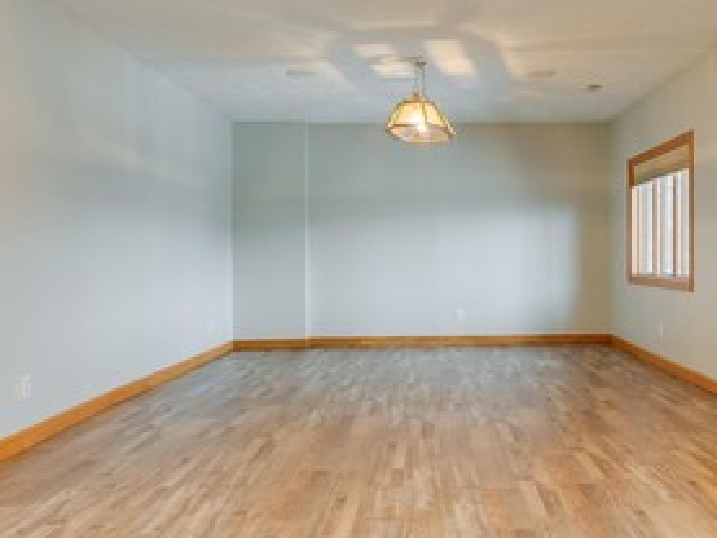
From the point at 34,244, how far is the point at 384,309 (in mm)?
4482

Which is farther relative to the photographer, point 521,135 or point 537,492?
point 521,135

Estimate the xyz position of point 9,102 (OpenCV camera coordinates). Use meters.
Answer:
(-1.82, -0.89, 3.74)

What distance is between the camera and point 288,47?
481 cm

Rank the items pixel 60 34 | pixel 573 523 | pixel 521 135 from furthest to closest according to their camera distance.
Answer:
pixel 521 135 → pixel 60 34 → pixel 573 523

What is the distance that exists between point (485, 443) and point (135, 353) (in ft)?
9.57

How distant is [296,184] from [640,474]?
5533mm

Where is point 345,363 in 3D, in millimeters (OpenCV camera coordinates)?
(-74, 931, 6697)

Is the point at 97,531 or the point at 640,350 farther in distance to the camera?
the point at 640,350

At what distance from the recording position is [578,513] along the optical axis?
2.58 meters

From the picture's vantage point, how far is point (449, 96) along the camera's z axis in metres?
6.30

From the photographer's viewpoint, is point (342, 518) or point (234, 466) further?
point (234, 466)

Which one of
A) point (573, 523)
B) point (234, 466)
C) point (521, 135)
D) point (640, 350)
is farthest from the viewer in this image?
point (521, 135)

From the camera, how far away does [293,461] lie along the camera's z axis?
11.4ft

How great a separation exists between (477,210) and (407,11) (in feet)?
13.0

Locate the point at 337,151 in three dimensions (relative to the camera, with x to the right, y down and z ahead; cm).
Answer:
(-18, -138, 778)

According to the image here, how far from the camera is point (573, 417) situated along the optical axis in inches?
164

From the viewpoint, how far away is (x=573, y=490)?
9.34 ft

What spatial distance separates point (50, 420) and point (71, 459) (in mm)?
576

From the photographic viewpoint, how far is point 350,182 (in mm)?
7792

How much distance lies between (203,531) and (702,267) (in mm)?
4105

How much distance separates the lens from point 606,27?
4.23 metres

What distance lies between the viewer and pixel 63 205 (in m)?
4.27
